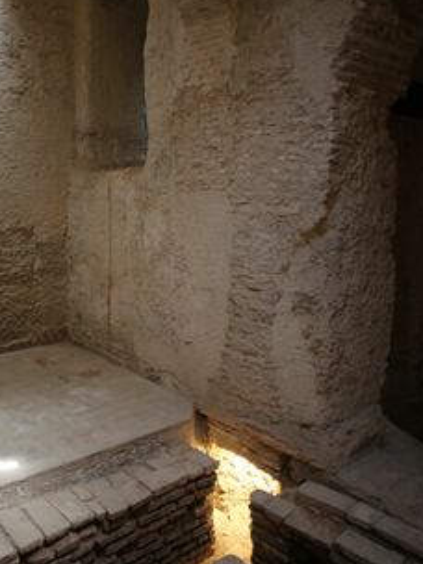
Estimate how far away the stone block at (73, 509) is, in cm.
326.0
